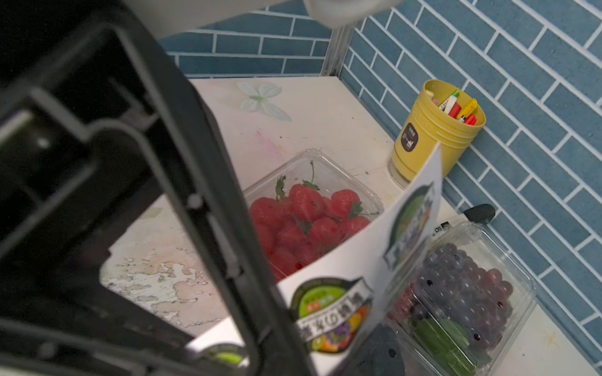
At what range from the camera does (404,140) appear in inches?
21.55

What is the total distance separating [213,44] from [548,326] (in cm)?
73.0

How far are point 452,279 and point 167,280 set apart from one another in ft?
1.042

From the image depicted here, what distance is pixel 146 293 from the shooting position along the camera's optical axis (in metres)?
0.367

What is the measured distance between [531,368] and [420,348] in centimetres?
21.9

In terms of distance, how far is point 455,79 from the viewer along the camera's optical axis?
0.576 meters

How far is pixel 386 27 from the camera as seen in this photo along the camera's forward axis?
68.0 cm

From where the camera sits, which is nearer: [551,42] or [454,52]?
[551,42]

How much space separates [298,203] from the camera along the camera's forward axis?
0.428 metres

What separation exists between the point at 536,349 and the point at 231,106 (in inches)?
23.62

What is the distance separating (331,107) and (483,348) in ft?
1.638

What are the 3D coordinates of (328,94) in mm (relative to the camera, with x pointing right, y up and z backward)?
(65, 180, -718)

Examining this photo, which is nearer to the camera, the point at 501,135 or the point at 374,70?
the point at 501,135

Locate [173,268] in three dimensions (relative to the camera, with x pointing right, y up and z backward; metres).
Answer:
(-0.132, -0.083, -0.390)

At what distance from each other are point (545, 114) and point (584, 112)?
52 millimetres

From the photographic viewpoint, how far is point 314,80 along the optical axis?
0.737 metres

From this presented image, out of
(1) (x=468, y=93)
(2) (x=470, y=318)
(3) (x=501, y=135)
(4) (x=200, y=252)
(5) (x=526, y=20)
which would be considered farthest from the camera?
(1) (x=468, y=93)

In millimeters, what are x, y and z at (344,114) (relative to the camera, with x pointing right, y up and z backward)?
(95, 139, -696)

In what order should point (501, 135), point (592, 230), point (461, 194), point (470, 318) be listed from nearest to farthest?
point (470, 318), point (592, 230), point (501, 135), point (461, 194)

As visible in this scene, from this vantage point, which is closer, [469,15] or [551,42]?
[551,42]

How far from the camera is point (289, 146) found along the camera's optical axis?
0.580 meters

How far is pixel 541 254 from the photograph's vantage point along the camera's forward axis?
0.498 meters

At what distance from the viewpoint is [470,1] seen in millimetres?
530
